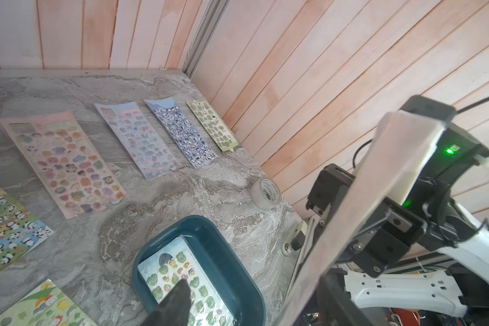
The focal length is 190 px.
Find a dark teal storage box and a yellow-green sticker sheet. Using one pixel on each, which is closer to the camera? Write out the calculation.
Dark teal storage box: pixel (230, 277), depth: about 40.6 cm
Yellow-green sticker sheet: pixel (212, 123), depth: about 64.7 cm
Comparison: 40.6 < 64.7
Closer: dark teal storage box
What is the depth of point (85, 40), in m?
0.428
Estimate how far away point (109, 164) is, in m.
0.384
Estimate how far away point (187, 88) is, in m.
0.658
